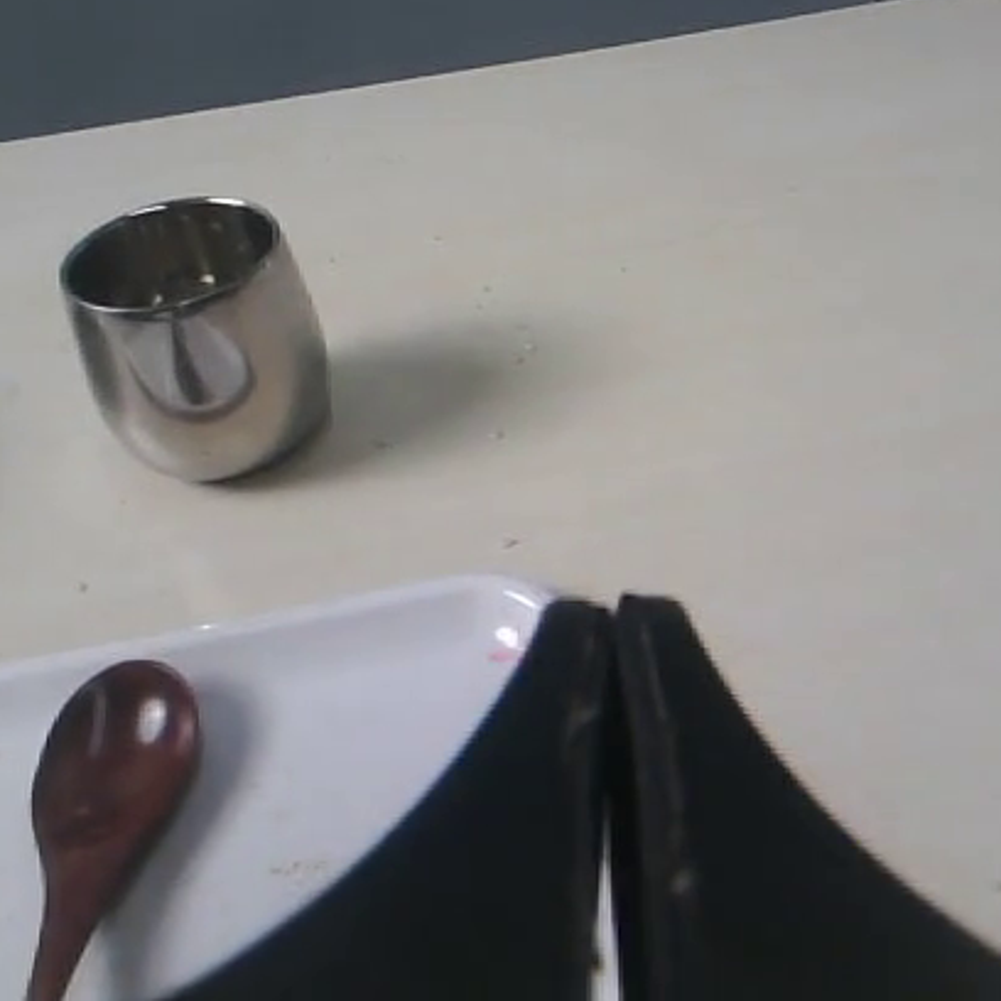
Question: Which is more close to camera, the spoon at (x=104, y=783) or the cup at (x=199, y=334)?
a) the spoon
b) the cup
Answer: a) the spoon

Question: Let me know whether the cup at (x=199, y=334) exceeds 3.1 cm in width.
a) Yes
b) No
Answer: a) Yes

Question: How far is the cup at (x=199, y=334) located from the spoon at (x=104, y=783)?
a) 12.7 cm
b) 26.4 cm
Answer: a) 12.7 cm

